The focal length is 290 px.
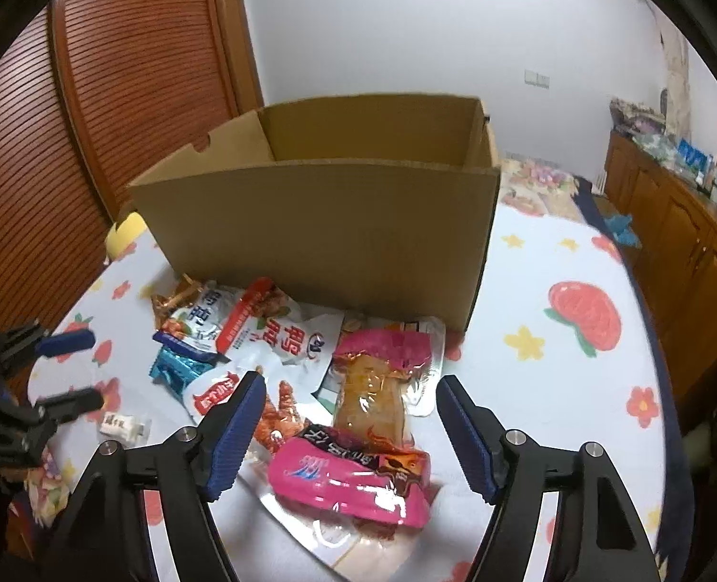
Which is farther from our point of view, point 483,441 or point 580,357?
point 580,357

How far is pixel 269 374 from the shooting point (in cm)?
17.9

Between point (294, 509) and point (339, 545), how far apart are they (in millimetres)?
30

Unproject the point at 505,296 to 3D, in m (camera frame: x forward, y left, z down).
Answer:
(0.219, -0.121, 0.004)

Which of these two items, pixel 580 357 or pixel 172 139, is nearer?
pixel 580 357

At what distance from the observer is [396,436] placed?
13.2 cm

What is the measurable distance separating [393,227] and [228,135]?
29.6cm

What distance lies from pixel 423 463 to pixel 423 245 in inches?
4.44

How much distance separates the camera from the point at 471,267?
0.15 metres

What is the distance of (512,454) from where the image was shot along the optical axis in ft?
0.21

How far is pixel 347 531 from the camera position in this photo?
10.8cm

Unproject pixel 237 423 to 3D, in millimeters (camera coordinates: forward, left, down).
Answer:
(81, 39, 42)

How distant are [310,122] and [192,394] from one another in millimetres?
350

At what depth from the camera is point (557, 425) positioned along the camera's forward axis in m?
0.14

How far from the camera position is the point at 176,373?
0.18m

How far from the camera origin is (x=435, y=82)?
4.922 feet

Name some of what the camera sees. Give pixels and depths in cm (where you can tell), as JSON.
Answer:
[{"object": "slatted wooden door", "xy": [135, 80]}, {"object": "pink-topped brown snack pack", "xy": [373, 398], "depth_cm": 14.1}, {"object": "pink packet", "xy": [354, 484], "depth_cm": 10.8}]

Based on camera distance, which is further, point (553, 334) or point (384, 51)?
point (384, 51)
